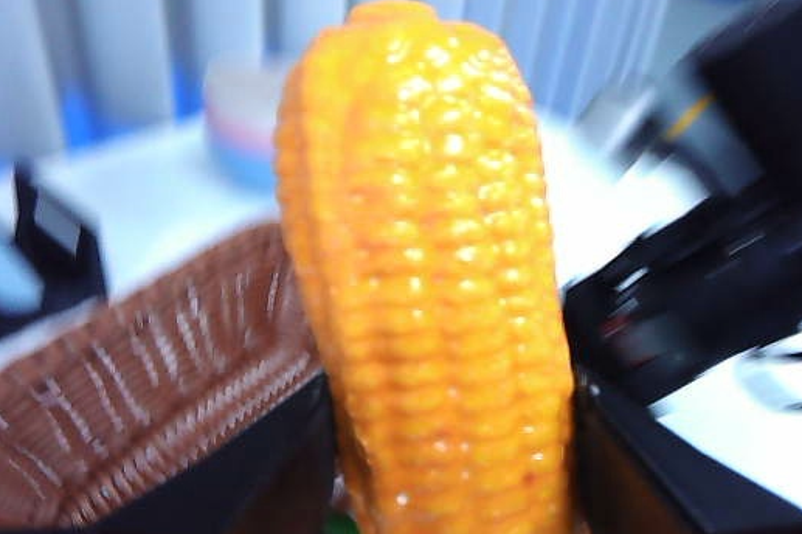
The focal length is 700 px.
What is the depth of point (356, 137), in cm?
10.5
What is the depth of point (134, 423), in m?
0.38
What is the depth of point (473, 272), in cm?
11.0
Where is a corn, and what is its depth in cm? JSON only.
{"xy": [427, 311], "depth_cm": 10.9}
